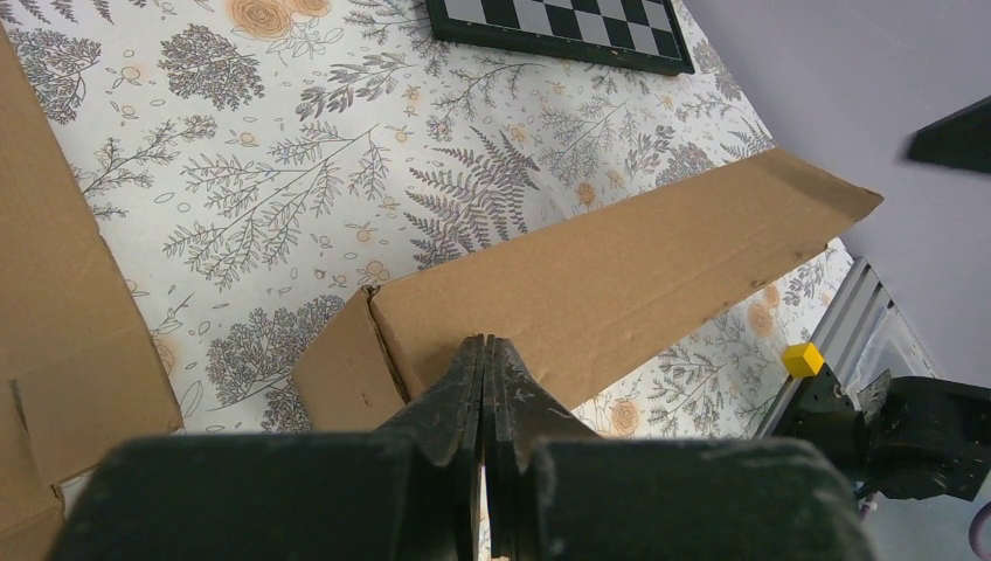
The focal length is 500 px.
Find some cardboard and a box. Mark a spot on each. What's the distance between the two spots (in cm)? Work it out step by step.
Cardboard: pixel (700, 240), depth ≈ 21.1 cm
Box: pixel (88, 397), depth ≈ 24.0 cm
Difference across the image ≈ 29.2 cm
Depth difference = 24.0 − 21.1 = 2.9 cm
Total distance = √(difference across the image² + depth difference²) = √(29.2² + 2.9²) = 29.3 cm
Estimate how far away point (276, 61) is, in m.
0.35
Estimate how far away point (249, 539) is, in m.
0.03
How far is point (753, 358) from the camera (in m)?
0.50
